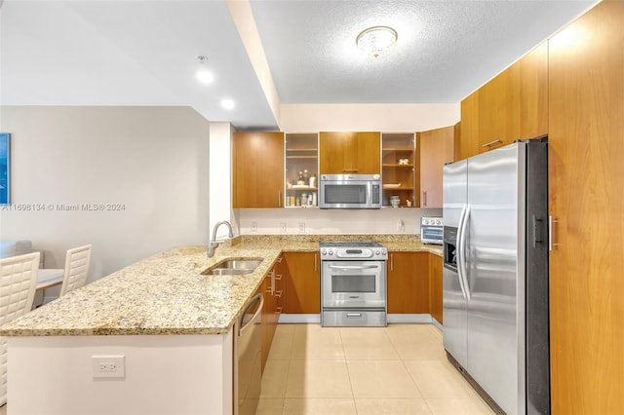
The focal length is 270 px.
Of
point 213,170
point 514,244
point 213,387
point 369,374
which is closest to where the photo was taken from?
point 213,387

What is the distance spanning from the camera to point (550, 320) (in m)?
1.44

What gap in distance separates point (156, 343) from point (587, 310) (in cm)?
189

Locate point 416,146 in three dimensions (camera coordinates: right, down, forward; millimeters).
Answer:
(1283, -746, 3305)

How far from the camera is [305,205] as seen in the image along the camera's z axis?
344 cm

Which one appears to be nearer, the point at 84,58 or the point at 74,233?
the point at 84,58

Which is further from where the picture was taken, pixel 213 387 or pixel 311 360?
pixel 311 360

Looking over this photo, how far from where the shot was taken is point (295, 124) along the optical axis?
3.65 meters

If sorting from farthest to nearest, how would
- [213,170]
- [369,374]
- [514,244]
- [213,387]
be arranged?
[213,170] → [369,374] → [514,244] → [213,387]

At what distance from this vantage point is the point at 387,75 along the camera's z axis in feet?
9.04

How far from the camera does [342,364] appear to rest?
2.28 m

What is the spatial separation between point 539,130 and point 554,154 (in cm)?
17

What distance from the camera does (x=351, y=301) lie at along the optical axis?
3.02m

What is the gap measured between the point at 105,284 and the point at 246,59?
5.50ft

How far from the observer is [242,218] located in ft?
12.1

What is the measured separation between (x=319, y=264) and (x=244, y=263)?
911 millimetres

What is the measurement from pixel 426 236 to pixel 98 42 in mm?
3699

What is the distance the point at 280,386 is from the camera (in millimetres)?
2012

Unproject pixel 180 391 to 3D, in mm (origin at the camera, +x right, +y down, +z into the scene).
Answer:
(-530, 743, 1092)

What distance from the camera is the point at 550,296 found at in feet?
4.71

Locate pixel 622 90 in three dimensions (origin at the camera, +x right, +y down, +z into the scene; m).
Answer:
(1.25, -0.47, 1.09)

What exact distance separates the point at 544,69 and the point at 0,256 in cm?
569
